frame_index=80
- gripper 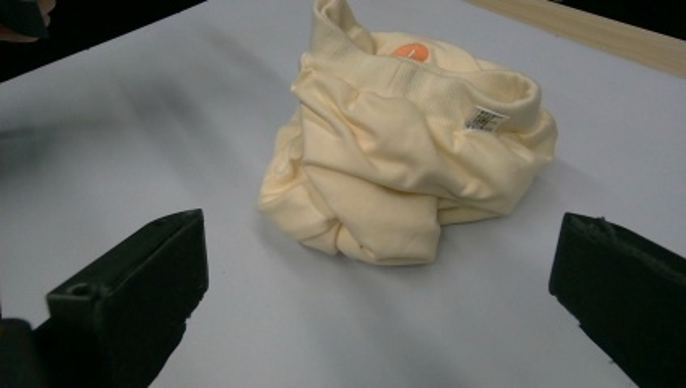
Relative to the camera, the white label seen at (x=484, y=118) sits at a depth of 194 millimeters.
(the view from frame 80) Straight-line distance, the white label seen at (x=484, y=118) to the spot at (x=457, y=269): 89 millimeters.
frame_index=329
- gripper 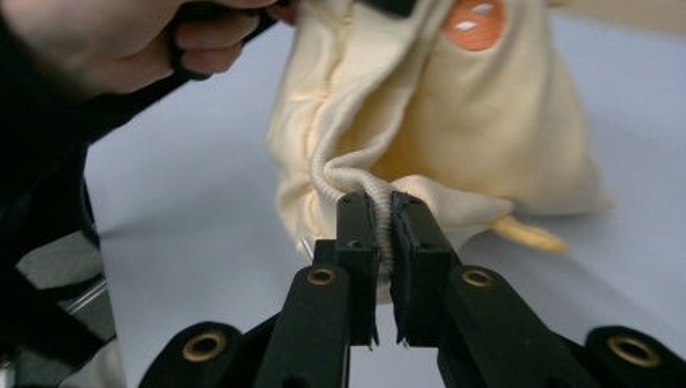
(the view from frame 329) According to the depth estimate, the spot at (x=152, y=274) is 307 millimeters from the camera.
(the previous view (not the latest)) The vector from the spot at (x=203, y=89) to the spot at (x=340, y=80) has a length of 216 millimeters.
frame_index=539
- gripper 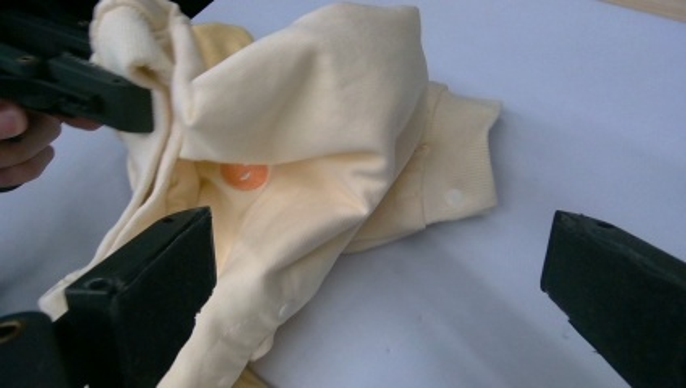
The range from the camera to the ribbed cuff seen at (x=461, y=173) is 188 millimeters.
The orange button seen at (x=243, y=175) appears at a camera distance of 174 millimeters.
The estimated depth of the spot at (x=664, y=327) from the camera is 60 millimeters.
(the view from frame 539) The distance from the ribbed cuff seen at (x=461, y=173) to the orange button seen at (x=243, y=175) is 114 millimeters.
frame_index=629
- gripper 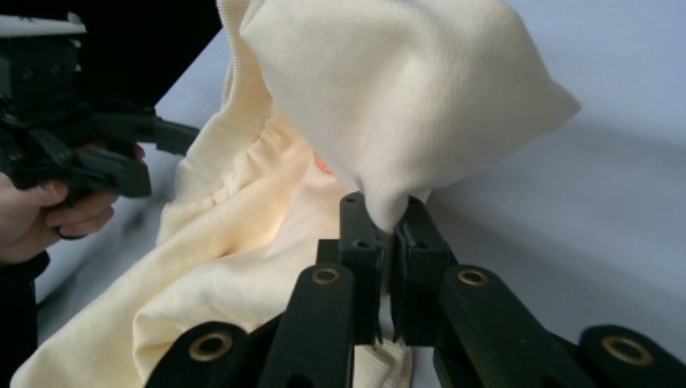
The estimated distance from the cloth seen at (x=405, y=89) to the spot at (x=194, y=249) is 191 millimeters.
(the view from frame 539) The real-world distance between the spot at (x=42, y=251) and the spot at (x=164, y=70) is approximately 262 millimeters.
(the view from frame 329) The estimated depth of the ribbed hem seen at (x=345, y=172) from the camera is 124 millimeters.
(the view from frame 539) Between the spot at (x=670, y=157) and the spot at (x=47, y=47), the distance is 310 millimeters.
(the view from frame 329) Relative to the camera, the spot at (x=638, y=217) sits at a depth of 203 millimeters.
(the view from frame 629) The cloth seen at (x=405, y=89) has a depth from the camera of 76 millimeters.
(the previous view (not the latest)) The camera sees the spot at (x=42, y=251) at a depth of 299 millimeters.
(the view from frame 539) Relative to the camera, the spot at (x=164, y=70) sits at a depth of 142 millimeters.
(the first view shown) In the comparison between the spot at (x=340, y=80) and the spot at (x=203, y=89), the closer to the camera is the spot at (x=340, y=80).
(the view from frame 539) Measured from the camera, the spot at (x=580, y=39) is 216 millimeters away.
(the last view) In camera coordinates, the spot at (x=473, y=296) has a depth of 61 millimeters.
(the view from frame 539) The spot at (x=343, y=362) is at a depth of 176 millimeters.
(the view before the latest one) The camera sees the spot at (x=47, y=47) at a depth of 173 millimeters.
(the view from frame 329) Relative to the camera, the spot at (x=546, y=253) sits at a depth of 207 millimeters.
